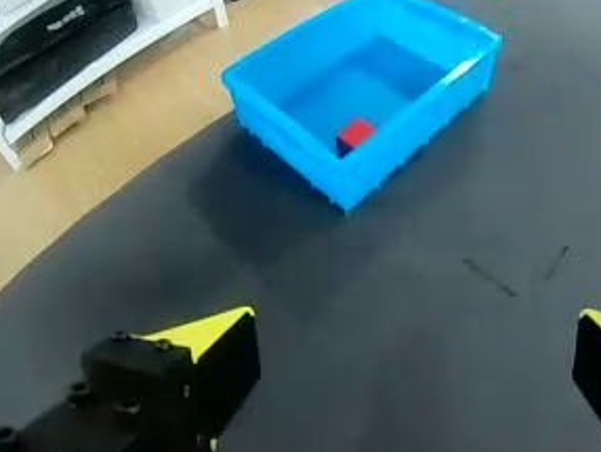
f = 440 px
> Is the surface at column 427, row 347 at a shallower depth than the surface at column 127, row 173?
yes
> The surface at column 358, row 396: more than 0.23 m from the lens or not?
yes
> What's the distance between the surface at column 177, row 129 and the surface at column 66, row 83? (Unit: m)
roughly 0.56 m
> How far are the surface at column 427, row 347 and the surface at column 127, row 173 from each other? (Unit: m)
About 1.38 m apart.
